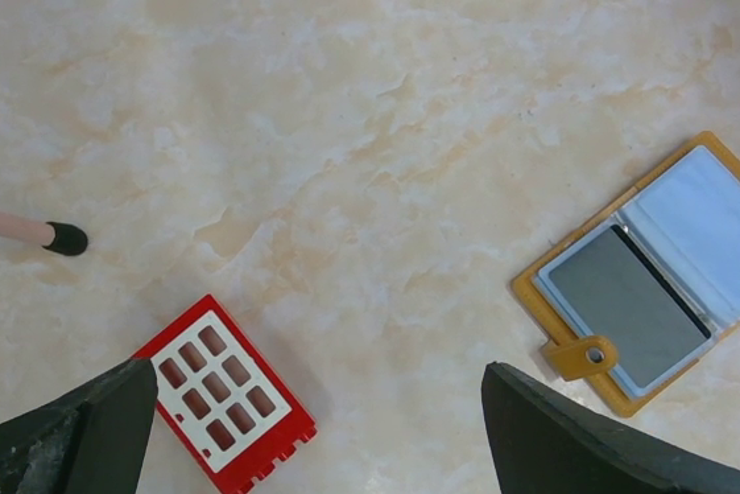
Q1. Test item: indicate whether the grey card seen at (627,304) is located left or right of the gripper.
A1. Right!

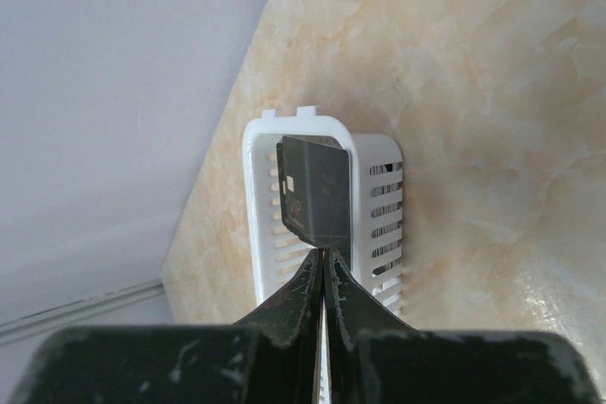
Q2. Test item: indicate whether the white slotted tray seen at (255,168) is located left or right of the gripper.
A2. Left!

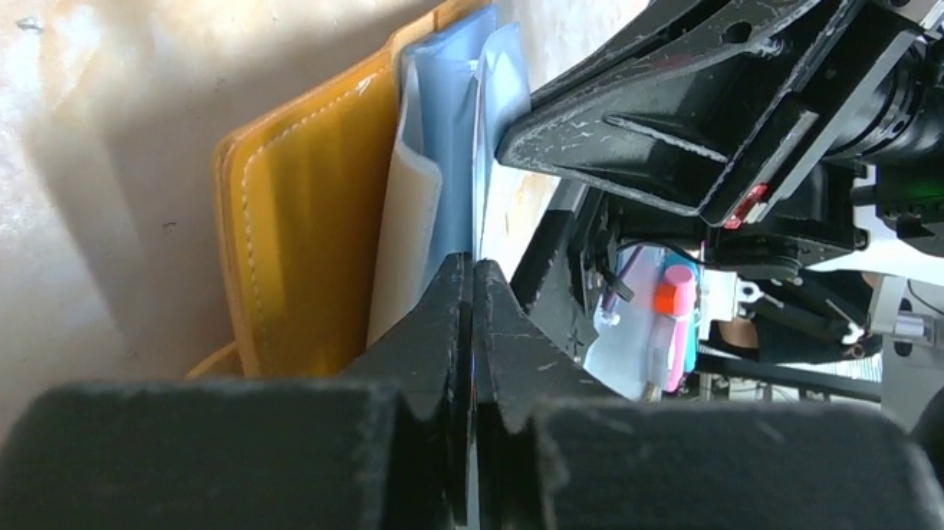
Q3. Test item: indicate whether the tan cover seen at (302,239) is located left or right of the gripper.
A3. Left!

